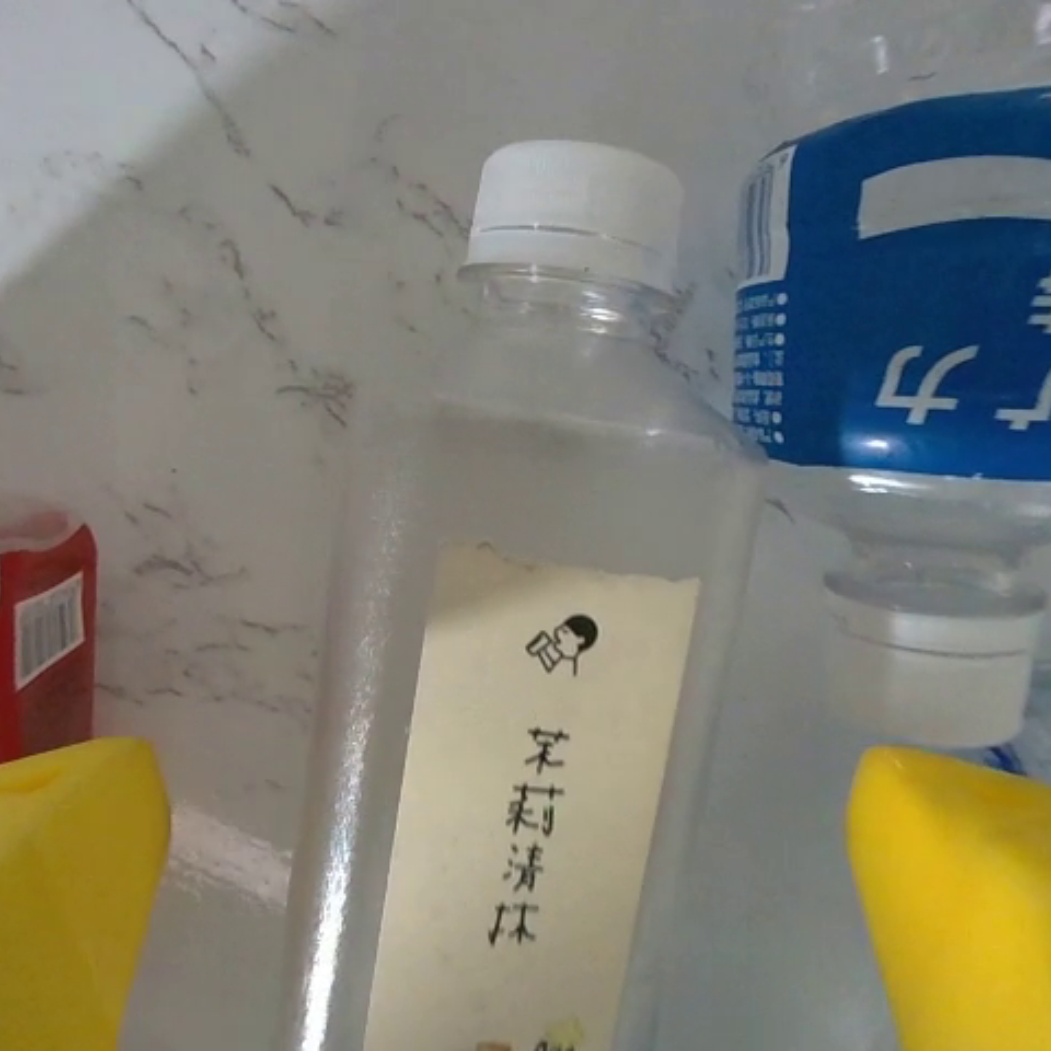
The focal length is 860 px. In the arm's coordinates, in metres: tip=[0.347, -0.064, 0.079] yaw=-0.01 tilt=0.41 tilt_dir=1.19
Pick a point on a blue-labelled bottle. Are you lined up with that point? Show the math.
Blue-labelled bottle: at (962, 287)
Where the gripper would land: (494, 751)
Offset right in the picture ≈ 0.058 m
Offset up in the picture ≈ 0.057 m
Picture right, in the arm's axes = (cos(yaw), sin(yaw)) = (cos(-0.01), sin(-0.01)) = (1.000, -0.010)
Picture up, in the arm's axes = (-sin(yaw), cos(yaw)) = (0.010, 1.000)
Move = offset right × picture right + offset up × picture up = 0.058 × (1.000, -0.010) + 0.057 × (0.010, 1.000) = (0.059, 0.056) m
Goal = tip + move = (0.347, -0.064) + (0.059, 0.056) = (0.406, -0.008) m
Length of the move = √(0.059² + 0.056²) = 0.081 m
Lined up (within 0.02 m)? 0.081 ≥ 0.02, so no
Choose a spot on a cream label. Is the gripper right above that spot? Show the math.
Cream label: at (546, 660)
Where the gripper would land: (494, 751)
Offset right in the picture ≈ 0.007 m
Offset up in the picture ≈ 0.011 m
Picture right, in the arm's axes = (cos(yaw), sin(yaw)) = (cos(-0.01), sin(-0.01)) = (1.000, -0.010)
Picture up, in the arm's axes = (-sin(yaw), cos(yaw)) = (0.010, 1.000)
Move = offset right × picture right + offset up × picture up = 0.007 × (1.000, -0.010) + 0.011 × (0.010, 1.000) = (0.007, 0.011) m
Goal = tip + move = (0.347, -0.064) + (0.007, 0.011) = (0.354, -0.053) m
Length of the move = √(0.007² + 0.011²) = 0.013 m
Lined up (within 0.02 m)? 0.013 < 0.02, so yes
